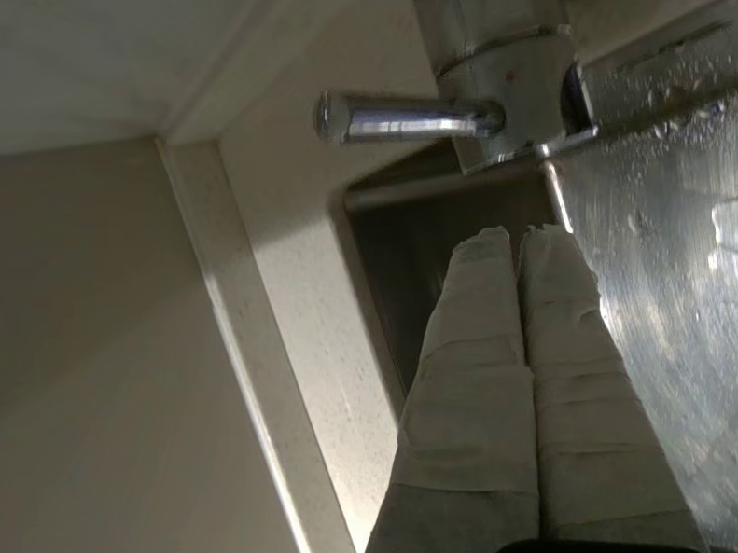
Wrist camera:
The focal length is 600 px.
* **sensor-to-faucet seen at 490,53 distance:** 0.173 meters.
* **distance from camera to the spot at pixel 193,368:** 0.542 meters.
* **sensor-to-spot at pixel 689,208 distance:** 0.408 meters.
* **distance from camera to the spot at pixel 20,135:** 0.465 meters.
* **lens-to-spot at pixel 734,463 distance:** 0.432 meters.
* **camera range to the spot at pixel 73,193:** 0.518 meters.
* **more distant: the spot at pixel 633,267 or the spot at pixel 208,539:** The spot at pixel 208,539.
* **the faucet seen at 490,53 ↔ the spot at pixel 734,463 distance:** 0.418 meters.
